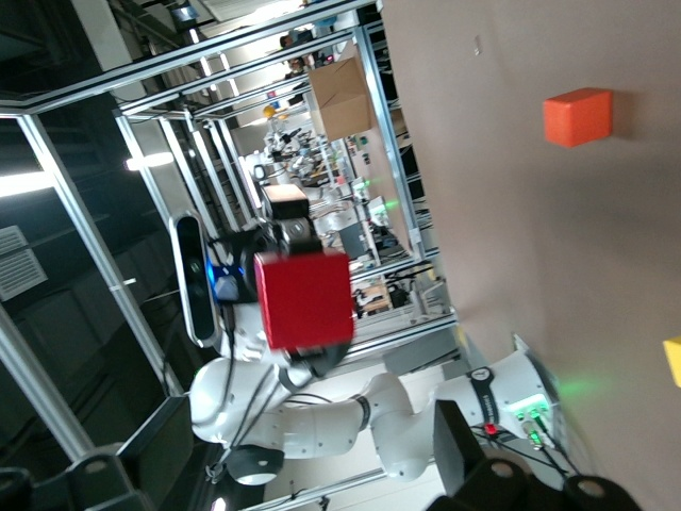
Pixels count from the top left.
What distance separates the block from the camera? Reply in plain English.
It's roughly 23.5 centimeters from the lens.

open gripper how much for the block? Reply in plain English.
Close to 5.3 centimeters.

